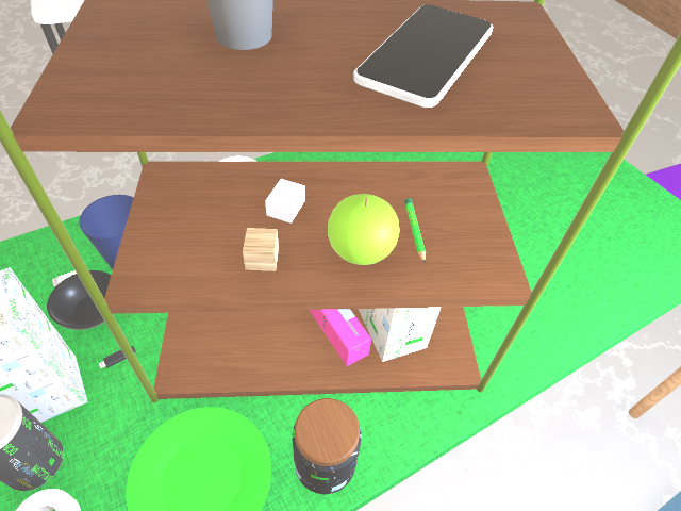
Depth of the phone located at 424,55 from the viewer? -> ~41.3 centimeters.
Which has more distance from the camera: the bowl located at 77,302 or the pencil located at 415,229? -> The bowl.
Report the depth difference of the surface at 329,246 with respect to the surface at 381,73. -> ~16.5 centimeters.
